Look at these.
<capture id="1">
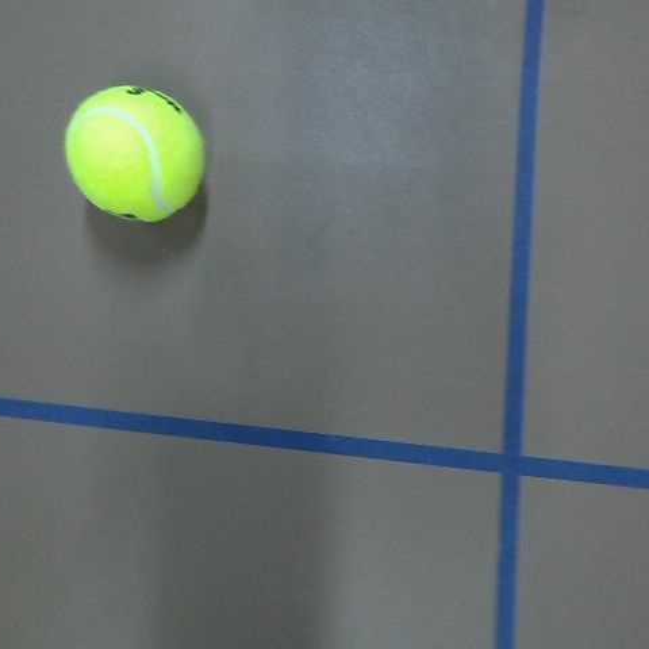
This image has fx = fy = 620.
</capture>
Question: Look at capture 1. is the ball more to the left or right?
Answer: Left

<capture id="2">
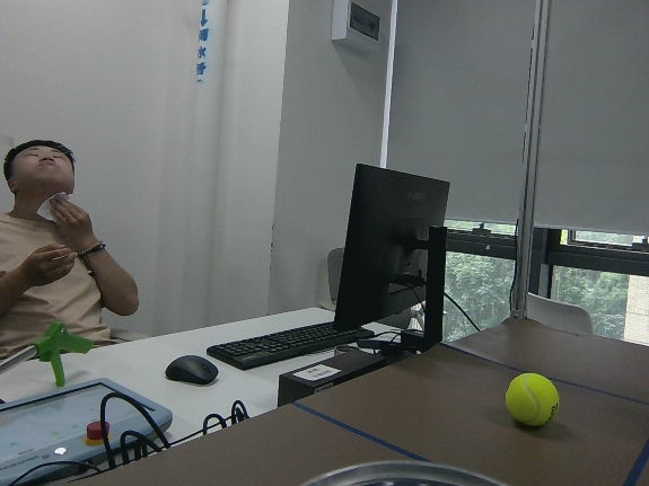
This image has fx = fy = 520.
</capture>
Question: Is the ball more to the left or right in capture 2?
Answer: Right

